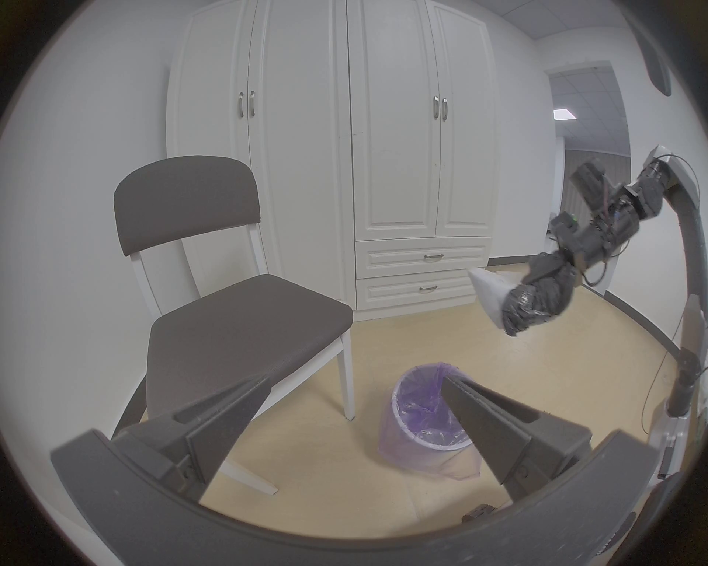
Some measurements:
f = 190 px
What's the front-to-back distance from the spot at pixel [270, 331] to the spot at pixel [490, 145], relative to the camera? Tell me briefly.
Roughly 38.6 cm.
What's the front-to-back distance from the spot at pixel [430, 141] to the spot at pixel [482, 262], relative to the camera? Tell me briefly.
Roughly 31.6 cm.
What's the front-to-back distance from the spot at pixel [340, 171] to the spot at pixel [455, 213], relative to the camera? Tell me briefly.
Roughly 15.4 cm.
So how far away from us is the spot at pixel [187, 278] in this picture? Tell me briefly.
Looks like 91.5 cm.
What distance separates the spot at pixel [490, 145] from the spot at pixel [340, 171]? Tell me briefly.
The distance is about 78.9 cm.
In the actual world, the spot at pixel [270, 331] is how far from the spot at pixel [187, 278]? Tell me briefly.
The distance is about 104.1 cm.
